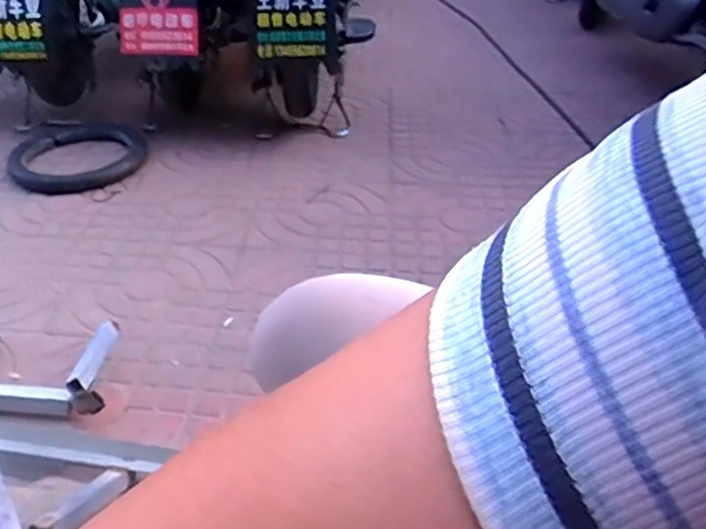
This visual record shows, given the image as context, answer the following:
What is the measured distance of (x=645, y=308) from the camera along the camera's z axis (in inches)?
4.89

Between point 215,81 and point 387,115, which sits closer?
point 215,81

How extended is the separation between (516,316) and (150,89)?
180.3 centimetres

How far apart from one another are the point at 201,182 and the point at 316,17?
0.452 metres

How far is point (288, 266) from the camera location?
1.277 metres

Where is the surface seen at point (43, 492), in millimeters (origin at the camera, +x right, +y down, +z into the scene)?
(-397, 292, 791)

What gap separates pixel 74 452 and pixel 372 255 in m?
0.684

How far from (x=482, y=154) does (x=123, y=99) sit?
99.1cm

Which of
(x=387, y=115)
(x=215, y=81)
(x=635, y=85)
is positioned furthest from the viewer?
(x=635, y=85)

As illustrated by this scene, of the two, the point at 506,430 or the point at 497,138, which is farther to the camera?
the point at 497,138

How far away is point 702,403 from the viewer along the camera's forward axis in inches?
4.67

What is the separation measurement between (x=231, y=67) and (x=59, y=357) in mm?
975

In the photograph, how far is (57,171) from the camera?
153.5 centimetres

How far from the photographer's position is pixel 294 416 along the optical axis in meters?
0.149

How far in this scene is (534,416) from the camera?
0.128 metres

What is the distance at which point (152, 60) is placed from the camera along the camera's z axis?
152.4 centimetres

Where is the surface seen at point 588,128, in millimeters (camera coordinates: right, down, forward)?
(651, -384, 1966)

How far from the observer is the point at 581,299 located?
130mm

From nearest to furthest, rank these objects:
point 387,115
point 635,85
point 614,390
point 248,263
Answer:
point 614,390 → point 248,263 → point 387,115 → point 635,85

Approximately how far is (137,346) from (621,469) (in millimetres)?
1024

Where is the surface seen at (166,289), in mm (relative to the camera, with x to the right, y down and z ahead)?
(-352, 47, 1197)

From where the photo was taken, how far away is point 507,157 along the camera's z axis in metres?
1.769

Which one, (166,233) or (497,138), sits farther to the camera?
(497,138)
